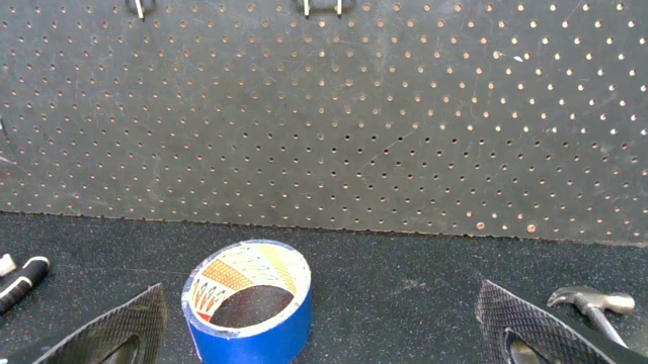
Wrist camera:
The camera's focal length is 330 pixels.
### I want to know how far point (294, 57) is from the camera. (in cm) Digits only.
30

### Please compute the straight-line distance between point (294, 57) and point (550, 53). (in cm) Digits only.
22

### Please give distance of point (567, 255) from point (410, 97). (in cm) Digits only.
22

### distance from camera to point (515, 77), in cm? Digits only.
29

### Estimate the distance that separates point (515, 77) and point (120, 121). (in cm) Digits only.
38

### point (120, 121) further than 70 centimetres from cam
No

